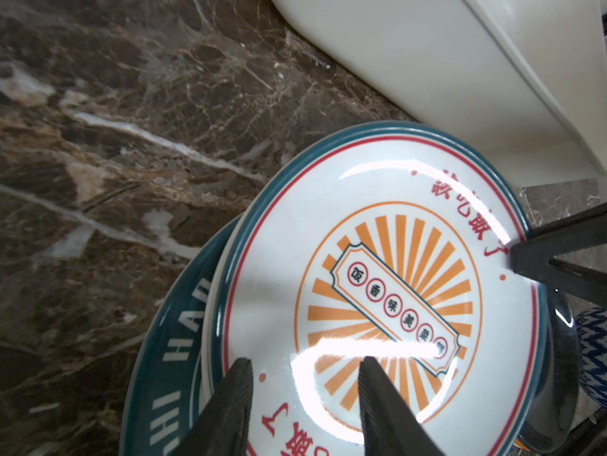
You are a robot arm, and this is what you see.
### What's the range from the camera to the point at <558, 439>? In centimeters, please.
21.2cm.

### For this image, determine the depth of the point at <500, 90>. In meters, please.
0.157m.

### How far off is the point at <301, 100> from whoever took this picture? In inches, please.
6.1in.

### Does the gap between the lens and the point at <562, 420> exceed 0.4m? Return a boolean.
False

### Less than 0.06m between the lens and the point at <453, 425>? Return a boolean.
False

